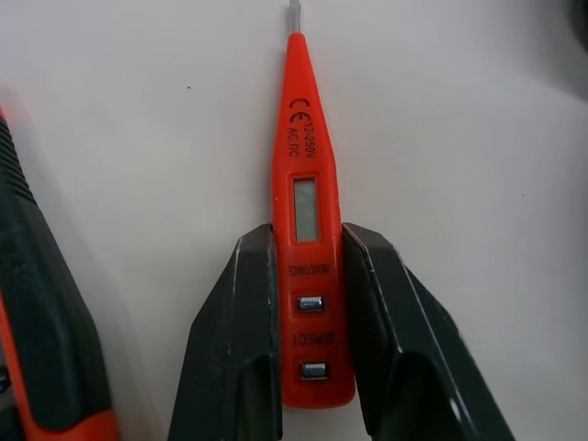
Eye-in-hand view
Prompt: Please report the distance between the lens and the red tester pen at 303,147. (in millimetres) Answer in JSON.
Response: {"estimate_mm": 97}

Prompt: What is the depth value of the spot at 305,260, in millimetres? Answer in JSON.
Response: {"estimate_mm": 86}

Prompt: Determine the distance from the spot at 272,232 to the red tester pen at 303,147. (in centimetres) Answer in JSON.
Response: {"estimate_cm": 2.5}

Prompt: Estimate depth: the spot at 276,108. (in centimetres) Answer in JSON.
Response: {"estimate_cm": 11.9}

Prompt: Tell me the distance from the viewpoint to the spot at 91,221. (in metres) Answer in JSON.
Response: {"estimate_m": 0.112}

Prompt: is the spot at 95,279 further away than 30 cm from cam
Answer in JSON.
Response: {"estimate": false}

